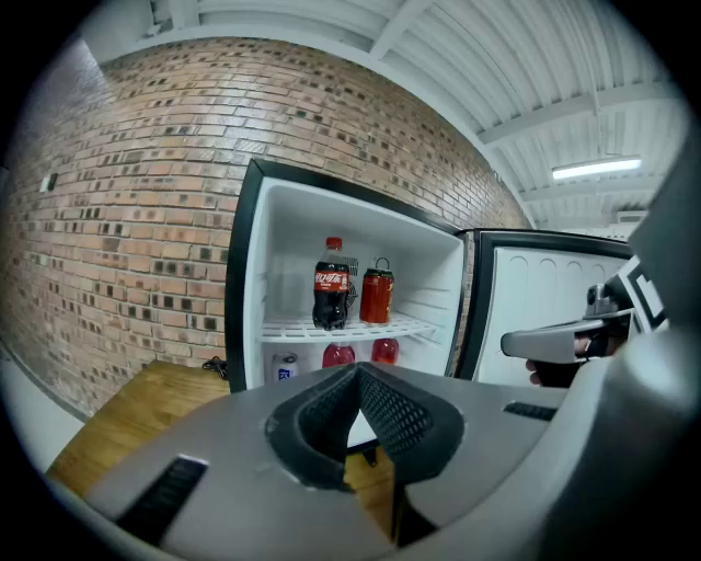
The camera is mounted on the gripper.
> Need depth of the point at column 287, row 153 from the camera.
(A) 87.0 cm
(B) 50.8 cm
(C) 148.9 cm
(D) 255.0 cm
(B)
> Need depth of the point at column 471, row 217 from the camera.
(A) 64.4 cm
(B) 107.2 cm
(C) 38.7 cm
(B)
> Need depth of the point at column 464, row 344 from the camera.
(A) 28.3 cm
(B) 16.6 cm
(A)
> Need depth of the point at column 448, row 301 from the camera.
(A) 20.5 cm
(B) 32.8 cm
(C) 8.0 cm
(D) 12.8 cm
(B)
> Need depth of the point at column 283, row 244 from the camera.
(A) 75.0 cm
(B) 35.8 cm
(B)
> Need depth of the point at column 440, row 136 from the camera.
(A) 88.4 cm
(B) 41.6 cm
(A)
